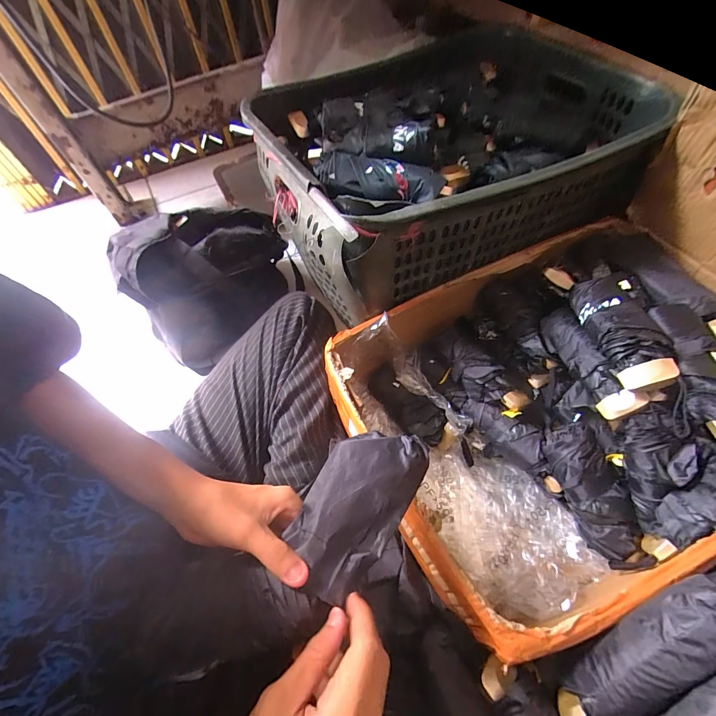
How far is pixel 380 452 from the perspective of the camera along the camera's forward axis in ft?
1.057

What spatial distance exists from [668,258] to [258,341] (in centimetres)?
62.0

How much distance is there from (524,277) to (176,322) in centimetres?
57.7

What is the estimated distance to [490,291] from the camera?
22.55 inches

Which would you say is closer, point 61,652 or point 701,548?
point 61,652

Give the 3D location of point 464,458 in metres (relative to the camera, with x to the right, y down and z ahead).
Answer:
(0.167, 0.157, 0.545)

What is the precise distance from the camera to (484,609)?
0.312m

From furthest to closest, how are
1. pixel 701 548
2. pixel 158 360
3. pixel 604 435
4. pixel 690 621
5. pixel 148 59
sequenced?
pixel 158 360
pixel 148 59
pixel 604 435
pixel 701 548
pixel 690 621

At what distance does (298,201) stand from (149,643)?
472 mm

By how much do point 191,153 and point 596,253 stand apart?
1.136 meters

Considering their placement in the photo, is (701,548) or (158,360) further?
(158,360)

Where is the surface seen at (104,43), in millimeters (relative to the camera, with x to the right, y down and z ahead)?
(-584, -724, 800)

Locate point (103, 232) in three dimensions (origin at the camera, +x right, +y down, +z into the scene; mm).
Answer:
(-784, -386, 1071)

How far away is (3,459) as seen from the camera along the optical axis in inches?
8.34

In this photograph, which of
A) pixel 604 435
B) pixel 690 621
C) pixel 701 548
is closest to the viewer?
pixel 690 621

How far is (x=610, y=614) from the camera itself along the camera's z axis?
12.07 inches

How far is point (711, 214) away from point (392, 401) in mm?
499

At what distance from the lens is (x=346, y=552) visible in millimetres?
264

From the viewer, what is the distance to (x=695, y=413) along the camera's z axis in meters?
0.373

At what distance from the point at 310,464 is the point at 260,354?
0.596 feet

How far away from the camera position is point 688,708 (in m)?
0.261

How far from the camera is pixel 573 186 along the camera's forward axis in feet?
1.537

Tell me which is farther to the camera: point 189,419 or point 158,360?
point 158,360
